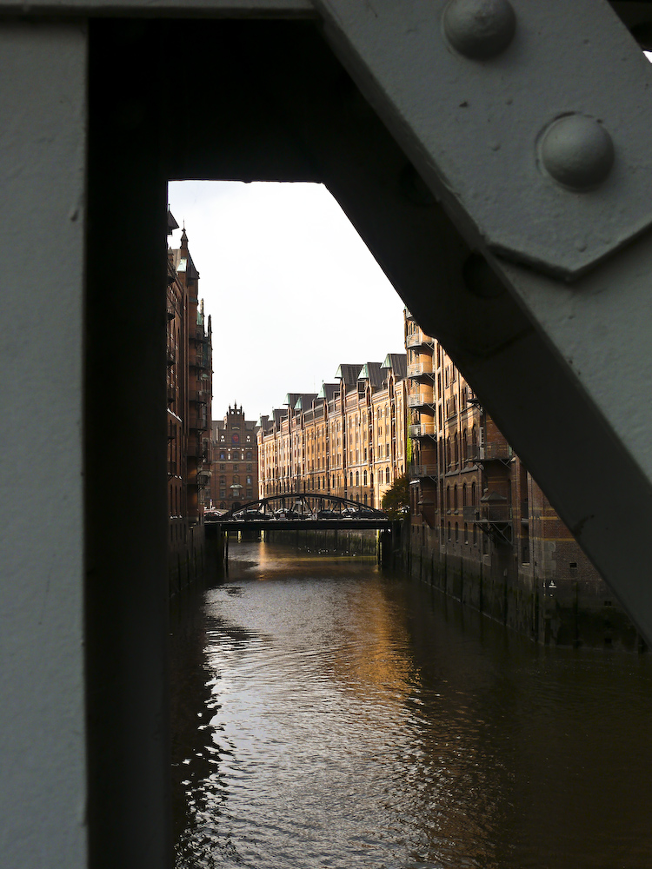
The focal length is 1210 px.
How wide is the bolt head on beam at (577, 152) where the fingers would close on it (inches)? Just the number.
Answer: 1.4
What's the camera depth reading for the bolt head on beam at (577, 152) (inches)? Just the number.
Answer: 22.1
